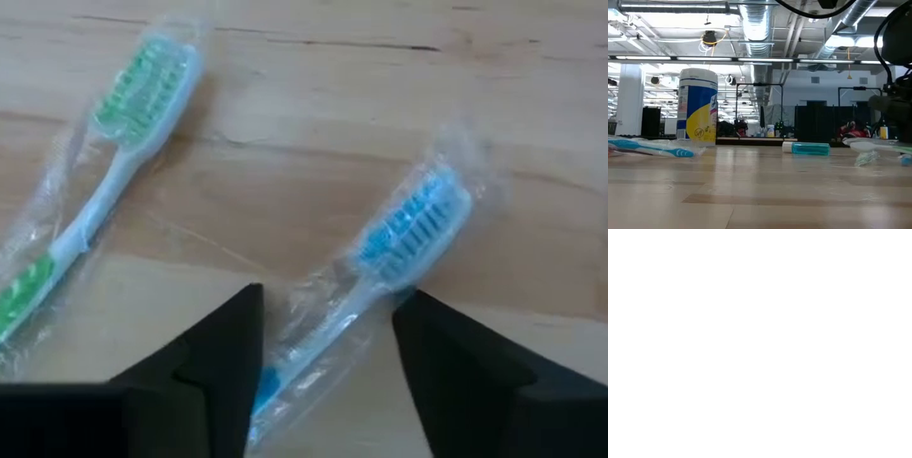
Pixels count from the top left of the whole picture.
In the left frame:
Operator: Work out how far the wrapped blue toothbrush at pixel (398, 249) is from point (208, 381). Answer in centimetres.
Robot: around 5.8 centimeters
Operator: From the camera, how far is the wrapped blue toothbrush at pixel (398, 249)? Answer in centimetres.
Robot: around 10.1 centimeters
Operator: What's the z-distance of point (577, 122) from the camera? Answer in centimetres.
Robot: around 10.5 centimeters
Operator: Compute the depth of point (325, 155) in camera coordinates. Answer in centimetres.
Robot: around 10.8 centimeters
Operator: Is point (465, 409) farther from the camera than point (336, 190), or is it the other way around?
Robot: point (336, 190)
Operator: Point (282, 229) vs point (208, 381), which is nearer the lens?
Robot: point (208, 381)
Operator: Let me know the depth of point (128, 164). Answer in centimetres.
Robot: around 10.6 centimeters
